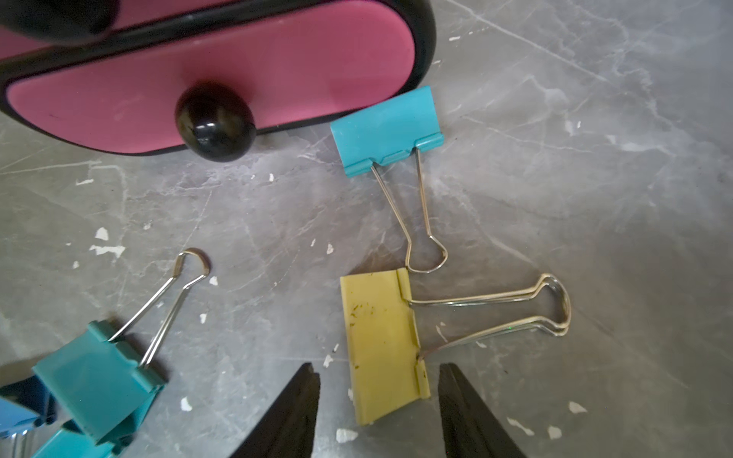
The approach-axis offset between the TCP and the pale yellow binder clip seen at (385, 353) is 1 cm.
